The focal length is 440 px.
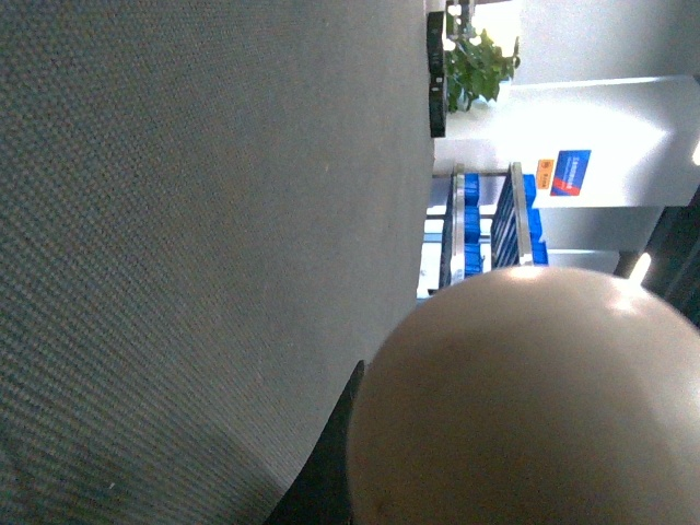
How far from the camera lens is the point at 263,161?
0.208 m

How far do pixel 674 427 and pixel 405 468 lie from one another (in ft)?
0.131

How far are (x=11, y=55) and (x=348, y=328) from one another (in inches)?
12.18

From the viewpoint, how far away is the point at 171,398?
0.469 feet

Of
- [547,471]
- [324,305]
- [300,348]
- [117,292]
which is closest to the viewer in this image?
[547,471]

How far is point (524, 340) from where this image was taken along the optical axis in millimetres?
71

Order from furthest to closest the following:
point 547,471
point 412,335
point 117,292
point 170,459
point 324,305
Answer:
1. point 324,305
2. point 170,459
3. point 117,292
4. point 412,335
5. point 547,471

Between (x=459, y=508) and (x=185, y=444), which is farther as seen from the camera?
(x=185, y=444)

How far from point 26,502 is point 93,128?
90 mm

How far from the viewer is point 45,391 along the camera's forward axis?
0.325ft

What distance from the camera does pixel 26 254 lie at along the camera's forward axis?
0.094 meters

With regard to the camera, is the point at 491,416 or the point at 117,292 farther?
the point at 117,292

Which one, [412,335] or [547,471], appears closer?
[547,471]

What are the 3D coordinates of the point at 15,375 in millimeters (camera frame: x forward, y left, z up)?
(93, 74, -22)

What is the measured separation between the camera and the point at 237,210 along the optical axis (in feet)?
0.607

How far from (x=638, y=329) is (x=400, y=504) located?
48 mm

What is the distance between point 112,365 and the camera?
0.117 meters

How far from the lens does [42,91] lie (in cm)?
9.8

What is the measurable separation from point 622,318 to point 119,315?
0.394 feet

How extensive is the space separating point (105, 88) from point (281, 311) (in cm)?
14.2

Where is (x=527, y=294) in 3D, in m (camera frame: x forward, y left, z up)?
(0.079, -0.030, -0.004)

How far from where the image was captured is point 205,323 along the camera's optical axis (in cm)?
16.2

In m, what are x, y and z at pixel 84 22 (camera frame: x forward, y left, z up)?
(0.109, 0.070, 0.063)
